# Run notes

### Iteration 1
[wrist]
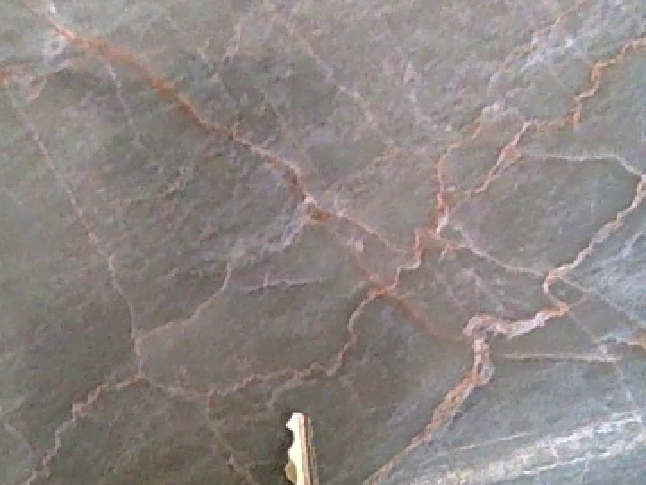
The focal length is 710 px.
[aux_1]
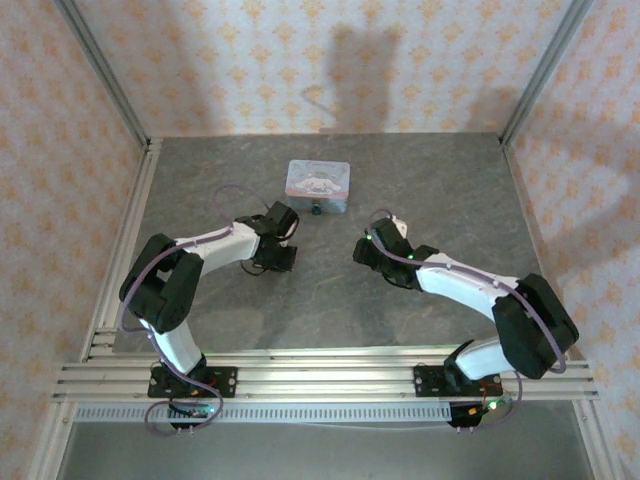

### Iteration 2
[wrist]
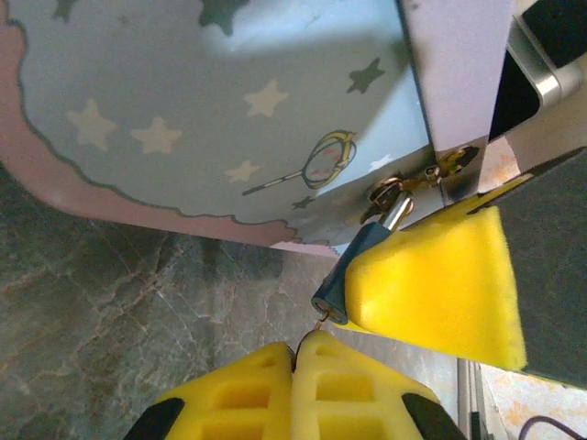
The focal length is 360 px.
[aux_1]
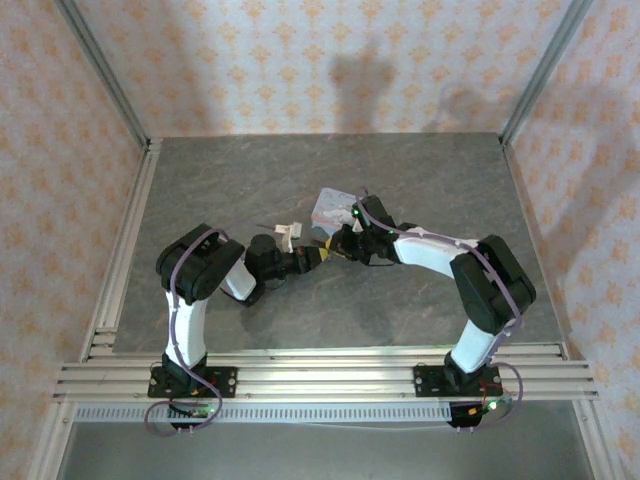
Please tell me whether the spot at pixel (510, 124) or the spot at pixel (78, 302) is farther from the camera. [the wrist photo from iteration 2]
The spot at pixel (510, 124).
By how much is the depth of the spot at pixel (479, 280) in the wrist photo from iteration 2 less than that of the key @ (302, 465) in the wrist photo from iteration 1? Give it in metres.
0.021 m.
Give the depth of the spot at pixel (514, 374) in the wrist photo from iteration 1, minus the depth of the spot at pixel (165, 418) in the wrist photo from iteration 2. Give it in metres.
0.038 m.
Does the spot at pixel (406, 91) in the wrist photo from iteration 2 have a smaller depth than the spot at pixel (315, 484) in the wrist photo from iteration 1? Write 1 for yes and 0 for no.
1
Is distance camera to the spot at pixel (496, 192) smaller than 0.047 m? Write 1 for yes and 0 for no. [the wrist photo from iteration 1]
0
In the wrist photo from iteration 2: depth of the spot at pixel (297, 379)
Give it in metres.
About 0.069 m.
